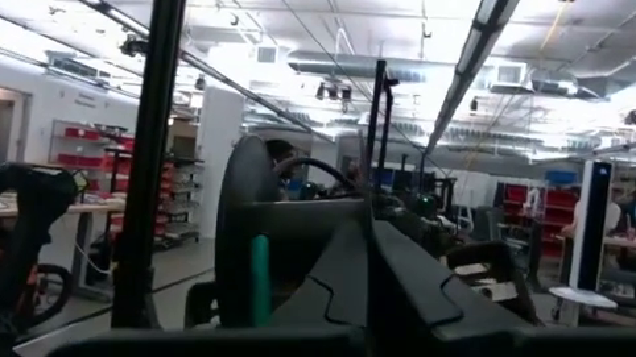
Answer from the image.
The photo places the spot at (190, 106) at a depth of 5.3 metres.
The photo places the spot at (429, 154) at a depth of 5.1 metres.
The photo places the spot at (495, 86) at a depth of 4.9 metres.
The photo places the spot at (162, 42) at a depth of 0.6 metres.
